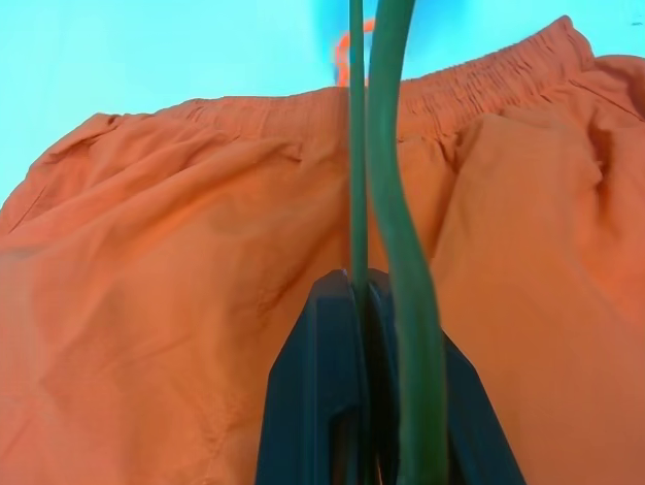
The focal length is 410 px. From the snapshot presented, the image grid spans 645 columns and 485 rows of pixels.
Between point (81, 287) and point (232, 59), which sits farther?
point (232, 59)

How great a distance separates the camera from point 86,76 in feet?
0.93

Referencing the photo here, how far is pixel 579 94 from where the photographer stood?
181 mm

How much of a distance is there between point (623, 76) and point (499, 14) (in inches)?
3.12

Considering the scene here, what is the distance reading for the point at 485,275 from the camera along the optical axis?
0.14 meters

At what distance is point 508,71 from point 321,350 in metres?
0.18

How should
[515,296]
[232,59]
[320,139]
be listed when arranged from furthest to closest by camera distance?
1. [232,59]
2. [320,139]
3. [515,296]

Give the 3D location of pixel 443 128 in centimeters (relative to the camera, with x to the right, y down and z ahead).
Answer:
(5.7, -5.4, 19.1)

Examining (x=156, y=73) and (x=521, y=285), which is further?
(x=156, y=73)

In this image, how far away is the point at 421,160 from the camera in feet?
0.60

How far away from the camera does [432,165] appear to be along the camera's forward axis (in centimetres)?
18.1

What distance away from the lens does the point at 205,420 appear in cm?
15.4

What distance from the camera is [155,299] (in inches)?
6.50

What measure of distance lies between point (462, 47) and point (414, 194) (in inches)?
4.13

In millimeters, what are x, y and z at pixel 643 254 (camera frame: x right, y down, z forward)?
(119, 4, 148)

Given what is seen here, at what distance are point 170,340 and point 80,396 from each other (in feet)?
0.14

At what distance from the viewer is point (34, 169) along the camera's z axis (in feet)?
0.75

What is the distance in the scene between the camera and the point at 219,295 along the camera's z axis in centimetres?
16.3

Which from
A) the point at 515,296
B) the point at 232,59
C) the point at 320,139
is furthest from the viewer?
the point at 232,59

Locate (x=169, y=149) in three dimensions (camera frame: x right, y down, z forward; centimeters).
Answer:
(-7.6, -4.7, 20.2)

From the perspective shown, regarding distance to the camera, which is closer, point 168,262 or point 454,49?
point 168,262

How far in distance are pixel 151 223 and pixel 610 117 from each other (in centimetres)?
20.8
